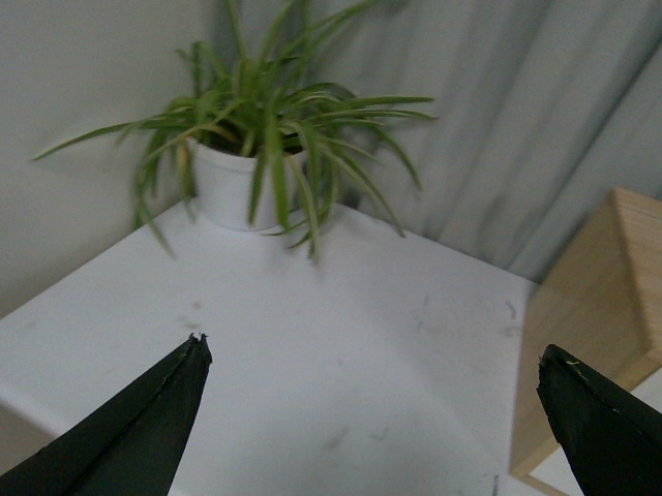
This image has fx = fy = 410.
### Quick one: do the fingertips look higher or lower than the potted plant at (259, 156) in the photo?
lower

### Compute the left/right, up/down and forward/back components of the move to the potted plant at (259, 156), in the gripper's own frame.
left by 8.7cm, then down by 6.5cm, then forward by 36.9cm

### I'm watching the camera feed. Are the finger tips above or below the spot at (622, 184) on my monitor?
below

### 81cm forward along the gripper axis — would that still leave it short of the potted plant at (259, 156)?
no

